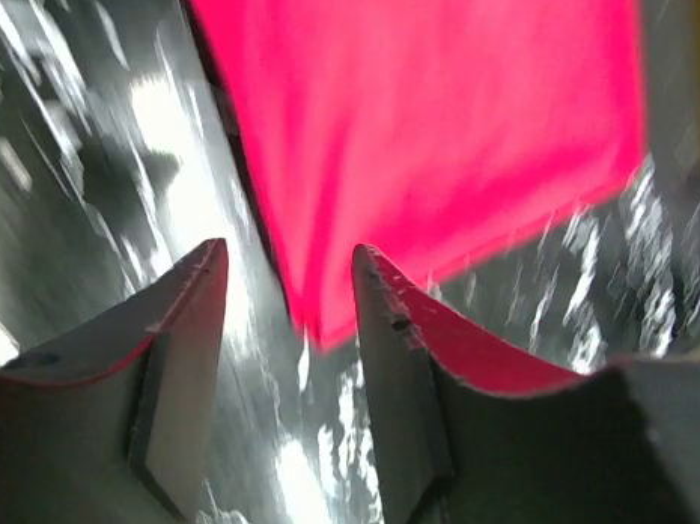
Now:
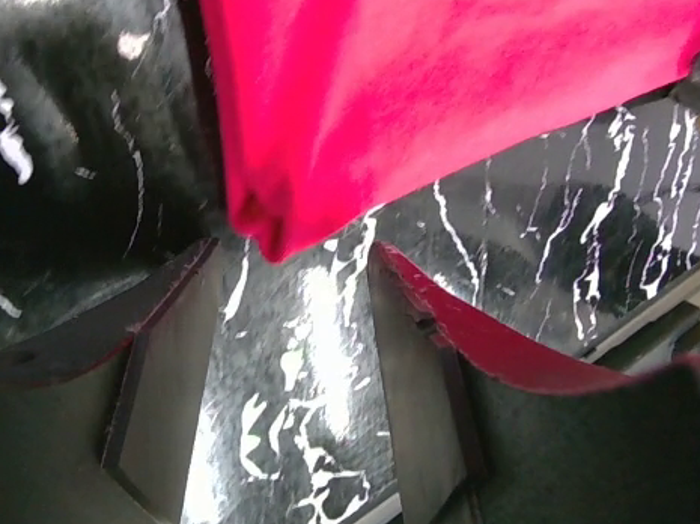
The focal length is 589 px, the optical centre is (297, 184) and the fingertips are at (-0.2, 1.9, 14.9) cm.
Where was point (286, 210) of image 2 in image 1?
[319, 310]
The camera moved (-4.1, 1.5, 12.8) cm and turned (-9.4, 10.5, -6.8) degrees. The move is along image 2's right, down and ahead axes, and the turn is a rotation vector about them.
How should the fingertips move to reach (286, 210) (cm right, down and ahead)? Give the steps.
Match in image 1: (319, 310)
Lens distortion: small
Corrected for the turn = (319, 310) rotated by (9.4, -10.5, 6.8) degrees = (202, 208)
Shift in x = 202 - 286 = -84 px
Pixels from centre = 202 - 297 = -95 px
Depth = (focal length × move right - pixels from centre × move ahead) / shift = (589 × (-4.1) - (-95) × 12.8) / (-84) = (-2414.9 - (-1216)) / (-84) = -1198.9 / (-84) = 14.3 cm
Right of the camera = (x - centre x) × depth / focal length = (286 - 297) × 14.3 / 589 = -0.3 cm
Down from the camera = (y - centre y) × depth / focal length = (210 - 184) × 14.3 / 589 = 0.6 cm
Offset = (right, down, depth) - fingertips = (-0.3, 0.6, 14.3) - (-0.2, 1.9, 14.9) = (-0.1, -1.3, -0.6) cm
If I closed now, would that point be between the fingertips? maybe
